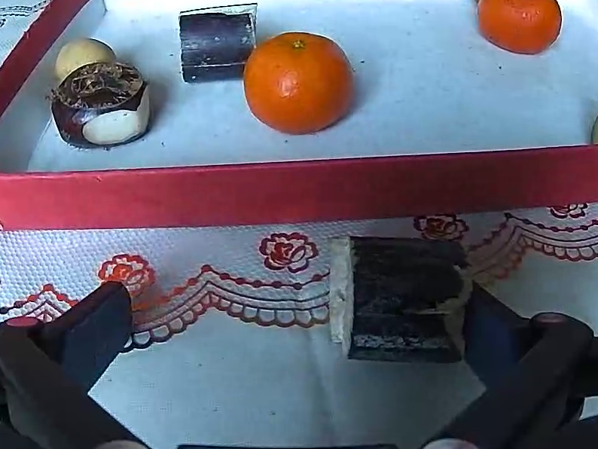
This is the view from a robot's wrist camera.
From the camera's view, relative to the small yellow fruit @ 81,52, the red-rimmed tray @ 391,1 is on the right.
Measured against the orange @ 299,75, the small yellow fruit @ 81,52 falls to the left in the image.
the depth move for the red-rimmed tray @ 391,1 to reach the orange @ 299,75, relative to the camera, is closer
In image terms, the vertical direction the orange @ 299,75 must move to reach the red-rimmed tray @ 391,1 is up.
